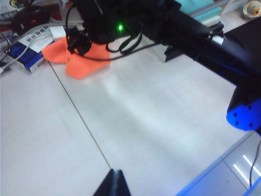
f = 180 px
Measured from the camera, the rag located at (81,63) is 541 millimeters away.
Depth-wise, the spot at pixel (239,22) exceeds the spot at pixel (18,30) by 261 millimeters.
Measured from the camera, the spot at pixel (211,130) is 527 millimeters away.
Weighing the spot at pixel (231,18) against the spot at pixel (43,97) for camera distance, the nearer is the spot at pixel (43,97).
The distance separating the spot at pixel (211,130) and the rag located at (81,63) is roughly 419 millimeters.
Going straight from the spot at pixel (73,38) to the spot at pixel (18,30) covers 257 millimeters.
